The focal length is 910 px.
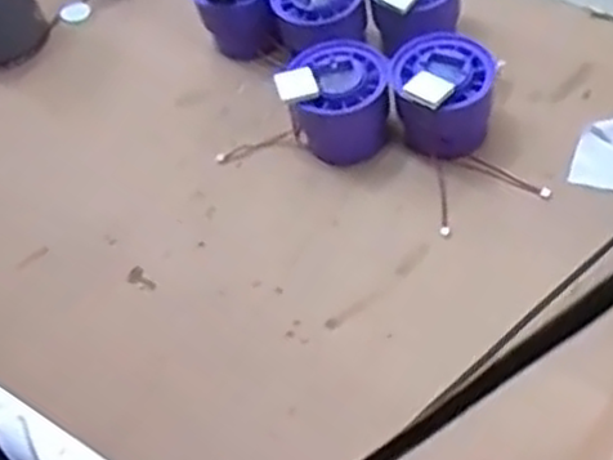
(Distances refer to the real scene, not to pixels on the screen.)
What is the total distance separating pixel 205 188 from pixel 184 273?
2.29 inches

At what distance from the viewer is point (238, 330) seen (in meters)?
0.46

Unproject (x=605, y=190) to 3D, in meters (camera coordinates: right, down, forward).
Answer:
(0.159, -0.021, 0.474)

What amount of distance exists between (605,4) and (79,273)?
371 mm

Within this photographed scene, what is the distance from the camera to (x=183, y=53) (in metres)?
0.60

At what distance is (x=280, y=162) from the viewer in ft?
1.73

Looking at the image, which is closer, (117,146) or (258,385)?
(258,385)

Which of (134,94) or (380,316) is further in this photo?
(134,94)

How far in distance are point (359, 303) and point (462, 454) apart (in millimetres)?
100

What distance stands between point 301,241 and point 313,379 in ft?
0.27

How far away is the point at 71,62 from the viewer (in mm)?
623

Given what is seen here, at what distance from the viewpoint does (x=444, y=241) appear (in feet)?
1.56

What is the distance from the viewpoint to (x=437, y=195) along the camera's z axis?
1.628 feet

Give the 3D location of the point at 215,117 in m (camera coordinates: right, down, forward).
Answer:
(-0.055, -0.068, 0.561)

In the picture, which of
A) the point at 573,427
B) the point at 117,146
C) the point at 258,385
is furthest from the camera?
the point at 117,146

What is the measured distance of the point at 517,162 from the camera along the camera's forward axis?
1.635ft

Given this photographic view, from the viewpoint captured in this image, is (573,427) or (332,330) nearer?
(573,427)

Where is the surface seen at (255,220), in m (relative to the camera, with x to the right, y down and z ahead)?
(-0.027, -0.005, 0.502)

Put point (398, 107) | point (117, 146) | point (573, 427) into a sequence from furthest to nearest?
1. point (117, 146)
2. point (398, 107)
3. point (573, 427)

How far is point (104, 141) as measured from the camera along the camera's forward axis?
1.889 feet

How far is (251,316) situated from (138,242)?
0.283 ft

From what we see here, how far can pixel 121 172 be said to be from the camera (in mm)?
550

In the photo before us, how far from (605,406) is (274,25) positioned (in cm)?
30.2
